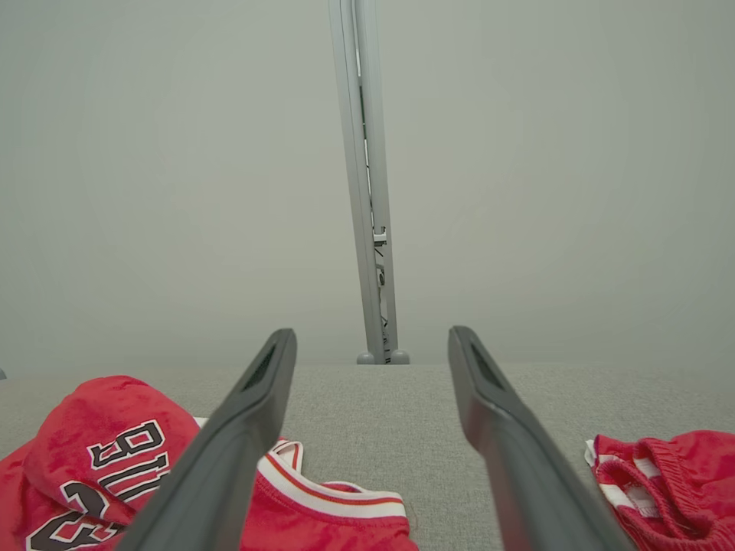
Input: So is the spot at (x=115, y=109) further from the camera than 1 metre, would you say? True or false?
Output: False
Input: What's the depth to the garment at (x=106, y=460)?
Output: 27 centimetres
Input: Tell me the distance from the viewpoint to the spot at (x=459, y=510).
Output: 25 centimetres
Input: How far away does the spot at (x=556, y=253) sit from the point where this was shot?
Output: 69 centimetres
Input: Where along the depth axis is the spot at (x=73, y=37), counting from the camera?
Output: 68 centimetres
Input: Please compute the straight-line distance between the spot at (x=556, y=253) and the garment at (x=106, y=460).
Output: 71 centimetres
